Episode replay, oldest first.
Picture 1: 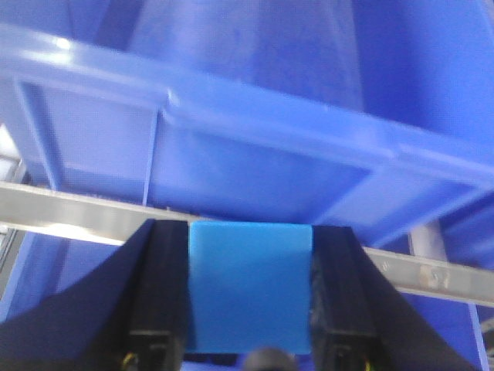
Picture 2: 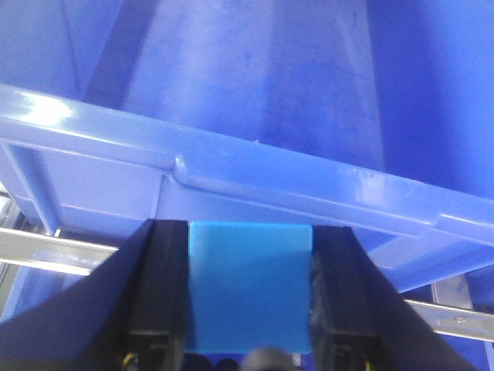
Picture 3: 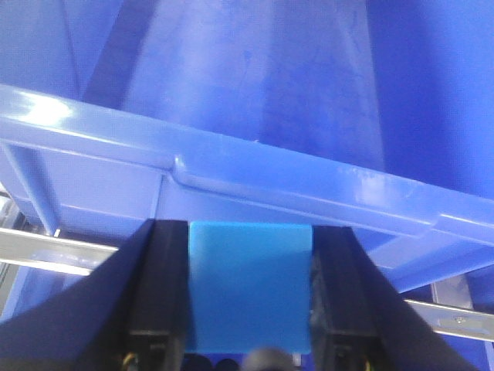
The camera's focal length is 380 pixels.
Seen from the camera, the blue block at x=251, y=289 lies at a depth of 10 centimetres.
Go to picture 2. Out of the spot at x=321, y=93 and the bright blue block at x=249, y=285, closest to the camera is the bright blue block at x=249, y=285.
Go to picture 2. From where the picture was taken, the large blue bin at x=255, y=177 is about 16 centimetres away.
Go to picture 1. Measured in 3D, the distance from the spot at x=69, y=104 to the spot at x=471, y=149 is 23 centimetres.
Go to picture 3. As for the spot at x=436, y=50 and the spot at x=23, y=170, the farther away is the spot at x=436, y=50.
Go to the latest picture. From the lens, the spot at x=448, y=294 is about 34 centimetres away.
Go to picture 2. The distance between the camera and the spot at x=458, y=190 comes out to 31 centimetres.
